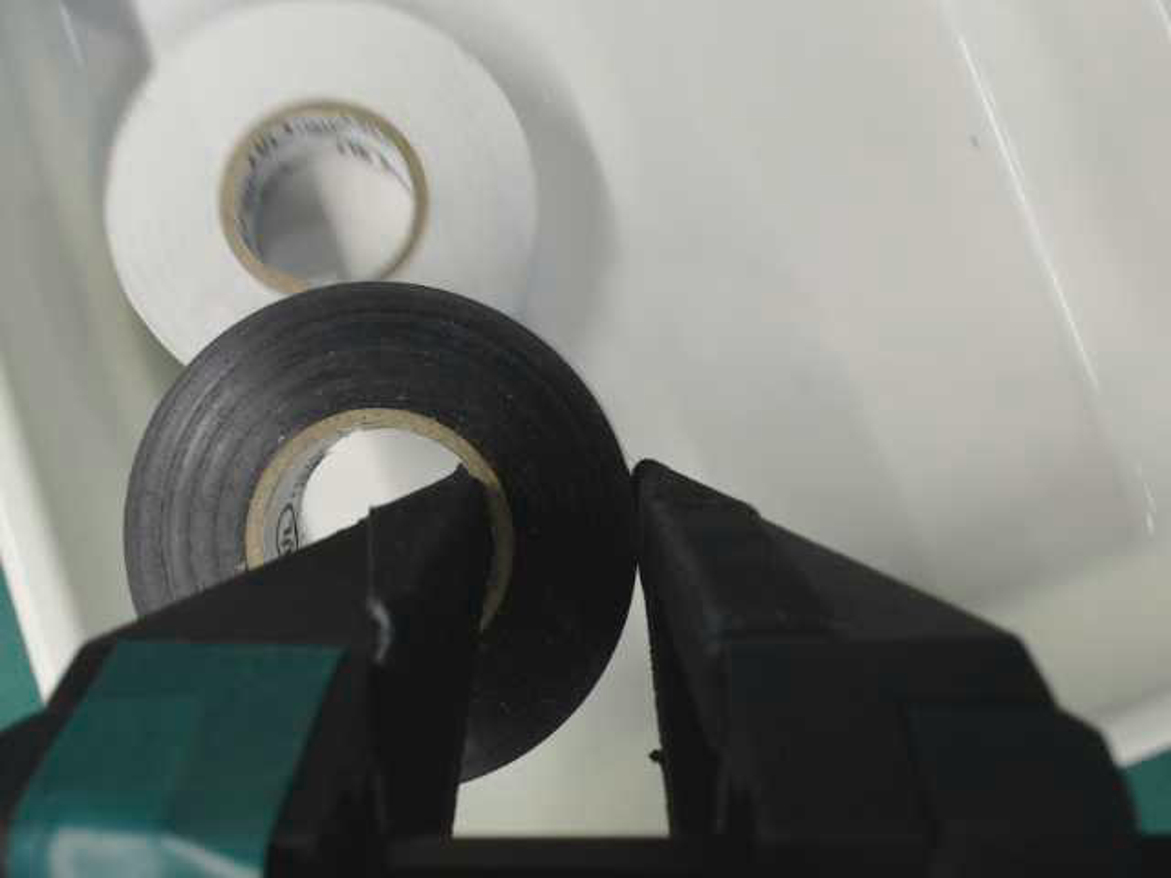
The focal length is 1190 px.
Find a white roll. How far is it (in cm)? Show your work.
Position in the image: (282, 90)
Opposite edges: (106, 201), (524, 136)
Size in pixels = √((524 - 106)² + (201 - 136)²) = 423 px
Real size ≈ 7.5 cm
Distance = focal length · real size / size in pixels = 1190 · 7.5 / 423 = 21.1 cm
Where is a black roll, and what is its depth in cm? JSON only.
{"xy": [326, 352], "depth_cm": 16.0}
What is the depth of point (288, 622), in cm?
9.4
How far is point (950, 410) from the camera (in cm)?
23.8
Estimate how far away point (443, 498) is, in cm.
13.4
